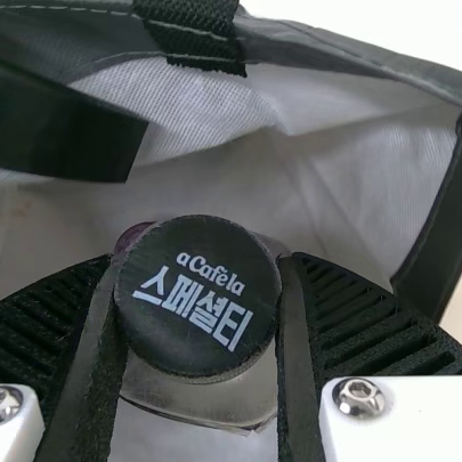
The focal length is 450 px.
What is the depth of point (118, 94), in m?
0.149
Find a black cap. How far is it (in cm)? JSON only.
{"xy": [197, 286], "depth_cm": 9.8}
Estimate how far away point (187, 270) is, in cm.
9.9
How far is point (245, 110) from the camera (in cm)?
16.5
